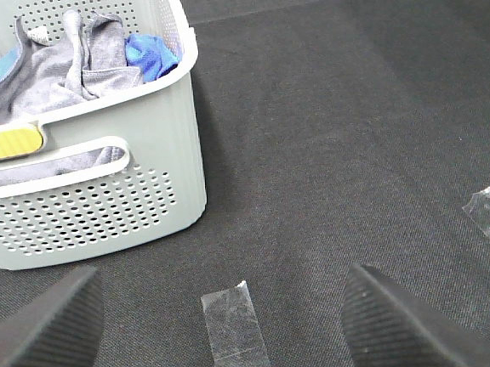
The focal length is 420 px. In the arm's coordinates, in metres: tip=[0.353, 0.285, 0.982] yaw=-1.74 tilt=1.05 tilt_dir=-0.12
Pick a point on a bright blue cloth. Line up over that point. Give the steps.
Bright blue cloth: at (151, 55)
Spot straight below the gripper: below the image
Offset right in the image ~ -0.093 m
Offset up in the image ~ 0.384 m
Image right, in the arm's axes = (cos(yaw), sin(yaw)) = (cos(-1.74), sin(-1.74)) = (-0.168, -0.986)
Image up, in the arm's axes = (-sin(yaw), cos(yaw)) = (0.986, -0.168)
Move = offset right * image right + offset up * image up = -0.093 * (-0.168, -0.986) + 0.384 * (0.986, -0.168) = (0.394, 0.027) m
Goal = tip + move = (0.353, 0.285) + (0.394, 0.027) = (0.747, 0.312) m
Distance to move = sqrt(0.394**2 + 0.027**2) = 0.395 m
Already lined up (within 0.02 m)? 0.395 >= 0.02, so no
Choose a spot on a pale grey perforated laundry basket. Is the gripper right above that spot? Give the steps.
Pale grey perforated laundry basket: at (122, 205)
Spot straight below the gripper: below the image
Offset right in the image ~ -0.098 m
Offset up in the image ~ 0.168 m
Image right, in the arm's axes = (cos(yaw), sin(yaw)) = (cos(-1.74), sin(-1.74)) = (-0.168, -0.986)
Image up, in the arm's axes = (-sin(yaw), cos(yaw)) = (0.986, -0.168)
Move = offset right * image right + offset up * image up = -0.098 * (-0.168, -0.986) + 0.168 * (0.986, -0.168) = (0.182, 0.068) m
Goal = tip + move = (0.353, 0.285) + (0.182, 0.068) = (0.535, 0.353) m
Distance to move = sqrt(0.182**2 + 0.068**2) = 0.194 m
Lined up (within 0.02 m)? 0.194 >= 0.02, so no
